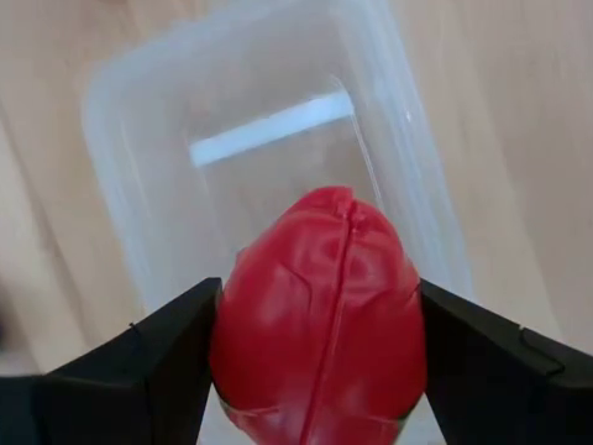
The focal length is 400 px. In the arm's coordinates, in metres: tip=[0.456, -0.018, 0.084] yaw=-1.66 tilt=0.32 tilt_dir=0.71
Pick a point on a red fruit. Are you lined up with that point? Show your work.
Red fruit: at (320, 309)
Spot straight below the gripper: (309, 292)
Error right in the picture ≈ 0.007 m
Error up in the picture ≈ 0.009 m (measured in the arm's xy plane; from this camera angle, the point appears below the landing spot)
Picture right, in the arm's axes = (cos(yaw), sin(yaw)) = (cos(-1.66), sin(-1.66)) = (-0.089, -0.996)
Picture up, in the arm's axes = (-sin(yaw), cos(yaw)) = (0.996, -0.089)
Move = error right × picture right + error up × picture up = 0.007 × (-0.089, -0.996) + 0.009 × (0.996, -0.089) = (0.008, -0.008) m
New position = tip + move = (0.456, -0.018) + (0.008, -0.008) = (0.464, -0.026) m
Length of the move = √(0.008² + (-0.008)²) = 0.011 m
Lined up (within 0.02 m)? 0.011 < 0.02, so yes
